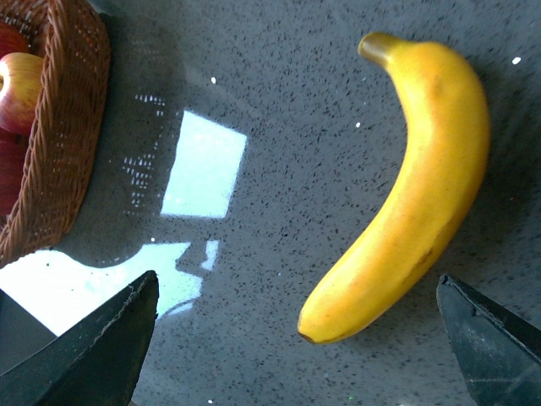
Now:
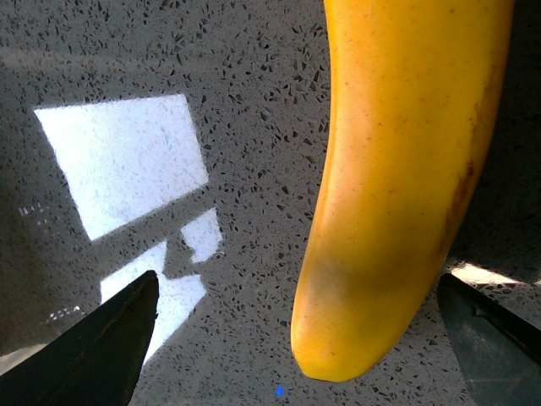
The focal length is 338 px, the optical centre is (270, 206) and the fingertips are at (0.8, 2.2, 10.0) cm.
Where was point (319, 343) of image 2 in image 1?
[323, 307]
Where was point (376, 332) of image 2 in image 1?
[355, 312]
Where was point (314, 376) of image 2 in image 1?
[305, 332]
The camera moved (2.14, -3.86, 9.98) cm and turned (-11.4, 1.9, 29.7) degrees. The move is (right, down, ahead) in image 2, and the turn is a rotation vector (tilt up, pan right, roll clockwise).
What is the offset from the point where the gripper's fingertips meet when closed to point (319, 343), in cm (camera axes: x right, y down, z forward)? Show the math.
Match in image 1: (323, 307)
Lens distortion: small
Corrected for the turn = (323, 307) rotated by (11.4, -1.9, -29.7) degrees = (335, 205)
Disparity in y = 205 − 343 = -138 px
Pixels from centre = 205 − 206 = -1 px
Depth = (focal length × move down − pixels from centre × move ahead) / disparity = (338 × (-3.86) − (-1) × 9.98) / (-138) = (-1304.68 − (-9.98)) / (-138) = -1294.7 / (-138) = 9.4 cm
Right of the camera = (x − centre x) × depth / focal length = (319 − 270) × 9.4 / 338 = 1.4 cm
Down from the camera = (y − centre y) × depth / focal length = (343 − 206) × 9.4 / 338 = 3.8 cm
From the fingertips = (right, down, depth) − fingertips = (1.4, 3.8, 9.4) − (0.8, 2.2, 10.0) = (0.6, 1.6, -0.6) cm
Is that point where the fingertips would close? yes
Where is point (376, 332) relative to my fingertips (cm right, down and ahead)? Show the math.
Match in image 1: (355, 312)
Lens distortion: small
Corrected for the turn = (355, 312) rotated by (11.4, -1.9, -29.7) degrees = (364, 193)
Disparity in y = 193 − 332 = -139 px
Pixels from centre = 193 − 206 = -13 px
Depth = (focal length × move down − pixels from centre × move ahead) / disparity = (338 × (-3.86) − (-13) × 9.98) / (-139) = (-1304.68 − (-129.74)) / (-139) = -1174.94 / (-139) = 8.5 cm
Right of the camera = (x − centre x) × depth / focal length = (376 − 270) × 8.5 / 338 = 2.7 cm
Down from the camera = (y − centre y) × depth / focal length = (332 − 206) × 8.5 / 338 = 3.2 cm
From the fingertips = (right, down, depth) − fingertips = (2.7, 3.2, 8.5) − (0.8, 2.2, 10.0) = (1.9, 1.0, -1.5) cm
Is that point where the fingertips would close? yes
